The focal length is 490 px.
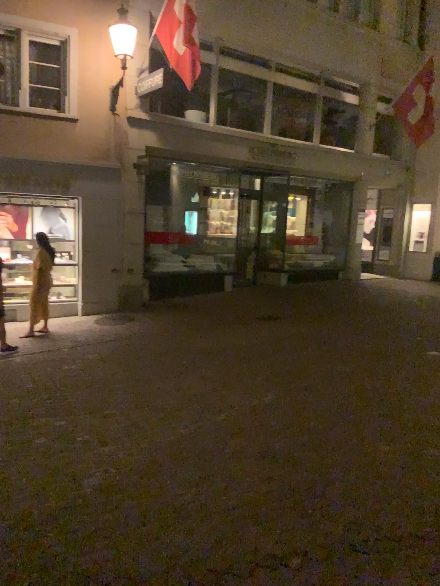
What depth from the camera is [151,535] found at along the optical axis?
101 inches

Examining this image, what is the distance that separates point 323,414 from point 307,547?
1768 millimetres

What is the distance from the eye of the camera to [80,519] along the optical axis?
273 centimetres

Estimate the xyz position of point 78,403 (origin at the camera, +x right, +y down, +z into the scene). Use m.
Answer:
(-1.33, 1.10, 4.61)

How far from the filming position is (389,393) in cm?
450

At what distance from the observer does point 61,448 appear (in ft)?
12.0

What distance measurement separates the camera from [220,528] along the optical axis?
2.59 m

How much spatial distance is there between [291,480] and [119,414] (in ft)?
5.97

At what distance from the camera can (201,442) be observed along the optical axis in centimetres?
366

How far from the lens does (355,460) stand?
3273 mm

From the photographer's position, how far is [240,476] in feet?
10.3

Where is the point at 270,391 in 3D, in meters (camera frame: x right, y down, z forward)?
(0.50, 1.02, 4.75)

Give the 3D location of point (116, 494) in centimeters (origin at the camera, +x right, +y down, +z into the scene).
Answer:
(-62, 127, 297)

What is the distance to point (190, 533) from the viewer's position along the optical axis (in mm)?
2564

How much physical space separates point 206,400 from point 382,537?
7.61 feet
